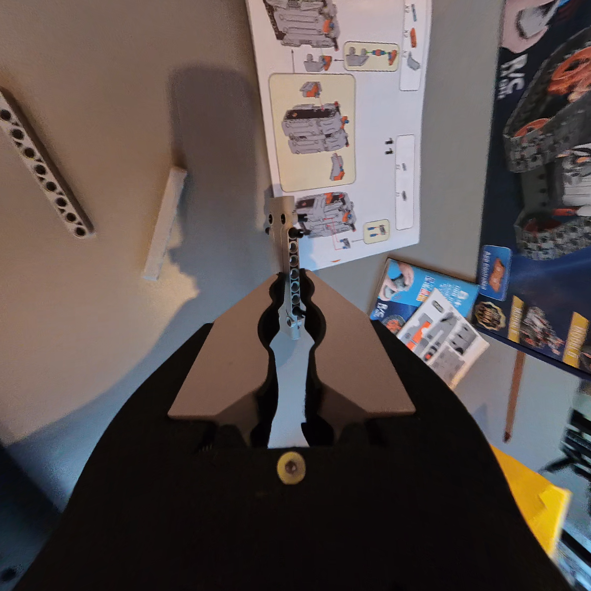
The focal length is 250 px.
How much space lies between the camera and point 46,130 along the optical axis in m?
0.127

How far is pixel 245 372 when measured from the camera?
75mm

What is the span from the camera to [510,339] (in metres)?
0.245

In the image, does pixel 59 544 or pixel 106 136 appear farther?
pixel 106 136

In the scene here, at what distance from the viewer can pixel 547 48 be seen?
169 millimetres

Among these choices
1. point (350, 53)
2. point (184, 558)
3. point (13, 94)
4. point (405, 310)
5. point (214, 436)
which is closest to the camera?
point (184, 558)

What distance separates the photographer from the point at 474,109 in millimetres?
205

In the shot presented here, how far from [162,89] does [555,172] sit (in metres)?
0.268

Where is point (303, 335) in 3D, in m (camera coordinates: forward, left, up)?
(0.214, -0.007, -0.034)

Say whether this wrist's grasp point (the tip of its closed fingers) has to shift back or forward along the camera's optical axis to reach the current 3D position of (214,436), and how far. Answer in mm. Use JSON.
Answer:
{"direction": "back", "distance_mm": 92}

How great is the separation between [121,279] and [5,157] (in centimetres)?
7.6

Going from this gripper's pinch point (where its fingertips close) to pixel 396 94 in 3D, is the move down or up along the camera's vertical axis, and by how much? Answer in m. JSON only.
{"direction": "up", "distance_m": 0.130}

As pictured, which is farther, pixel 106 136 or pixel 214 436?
pixel 106 136

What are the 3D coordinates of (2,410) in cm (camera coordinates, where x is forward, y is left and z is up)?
(15.4, 18.3, -7.2)

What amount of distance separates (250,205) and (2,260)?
0.140m

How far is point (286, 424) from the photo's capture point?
0.236m

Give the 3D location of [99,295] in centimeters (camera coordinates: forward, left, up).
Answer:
(15.5, 12.3, 0.0)

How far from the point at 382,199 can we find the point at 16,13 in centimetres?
22.1

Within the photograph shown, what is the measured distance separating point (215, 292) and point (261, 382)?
0.120 meters

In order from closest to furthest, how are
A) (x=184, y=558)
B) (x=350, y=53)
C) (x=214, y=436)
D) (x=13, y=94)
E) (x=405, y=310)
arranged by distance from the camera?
1. (x=184, y=558)
2. (x=214, y=436)
3. (x=13, y=94)
4. (x=350, y=53)
5. (x=405, y=310)

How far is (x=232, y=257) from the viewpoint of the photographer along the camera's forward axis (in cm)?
17.6

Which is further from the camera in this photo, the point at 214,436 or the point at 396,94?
the point at 396,94

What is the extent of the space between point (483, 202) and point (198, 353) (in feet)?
0.931

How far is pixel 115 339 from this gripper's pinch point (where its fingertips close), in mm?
126

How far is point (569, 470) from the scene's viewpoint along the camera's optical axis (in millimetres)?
2581

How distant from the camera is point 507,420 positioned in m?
0.382

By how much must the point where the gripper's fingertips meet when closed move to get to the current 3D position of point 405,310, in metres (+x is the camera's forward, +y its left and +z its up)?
(0.086, -0.108, -0.028)
